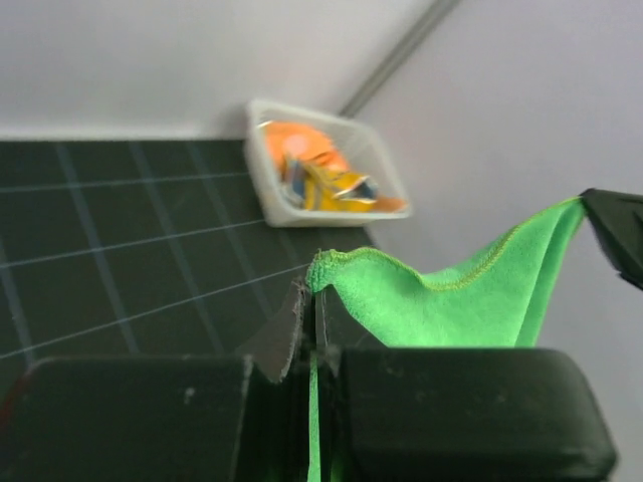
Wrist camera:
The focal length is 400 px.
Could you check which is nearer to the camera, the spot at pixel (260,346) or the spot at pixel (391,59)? the spot at pixel (260,346)
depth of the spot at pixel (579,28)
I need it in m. 0.64 m
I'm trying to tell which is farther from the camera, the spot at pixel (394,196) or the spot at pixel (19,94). the spot at pixel (394,196)
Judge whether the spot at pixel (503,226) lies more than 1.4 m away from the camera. no
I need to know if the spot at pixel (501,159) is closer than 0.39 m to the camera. no
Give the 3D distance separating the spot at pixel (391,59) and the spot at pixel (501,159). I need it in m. 0.32 m
